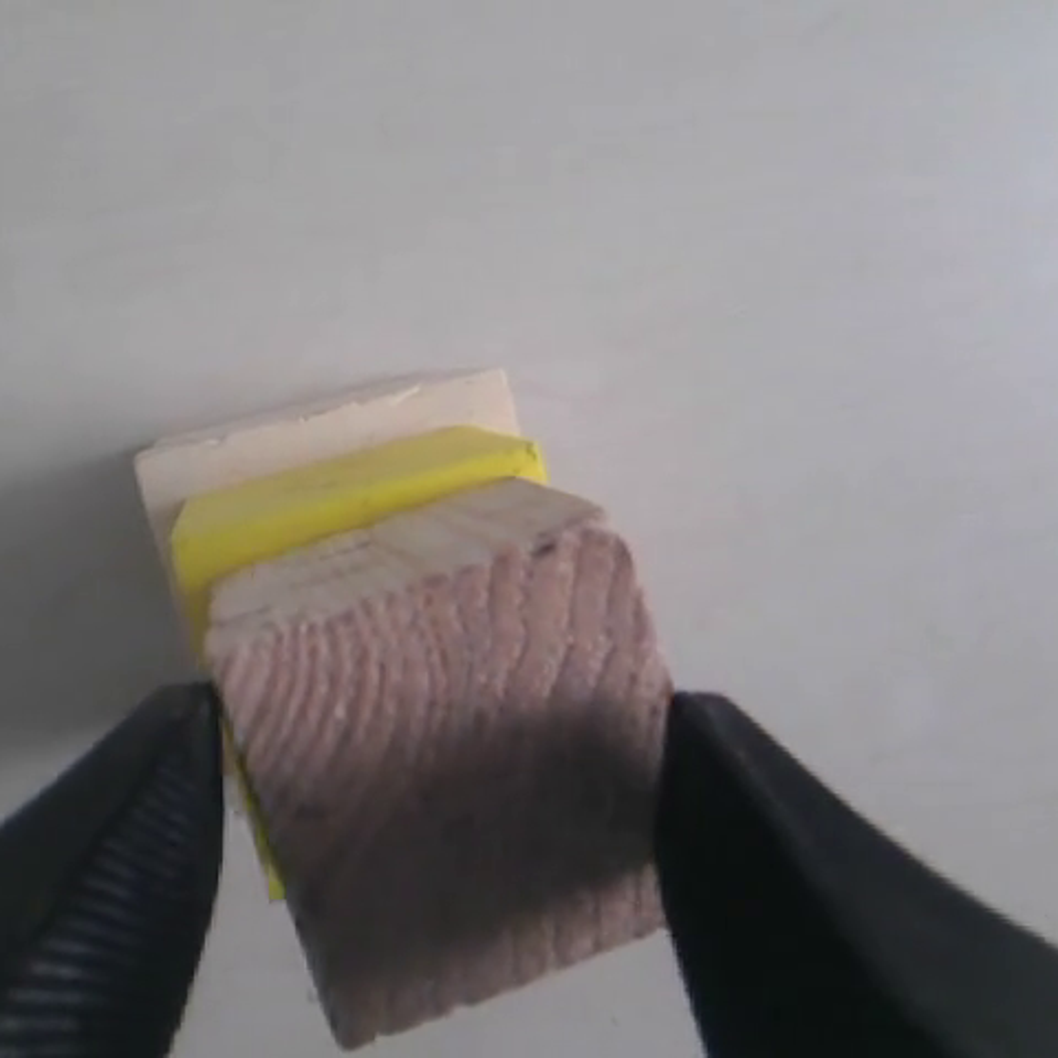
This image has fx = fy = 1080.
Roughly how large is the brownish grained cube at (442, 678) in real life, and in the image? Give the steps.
Actual size ≈ 6.2 cm
Endpoints: (389, 519), (541, 975)
Apparent size = √((541 - 389)² + (975 - 519)²) = 481 px
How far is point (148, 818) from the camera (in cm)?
9.2
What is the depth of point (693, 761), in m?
0.105
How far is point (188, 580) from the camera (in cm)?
15.9
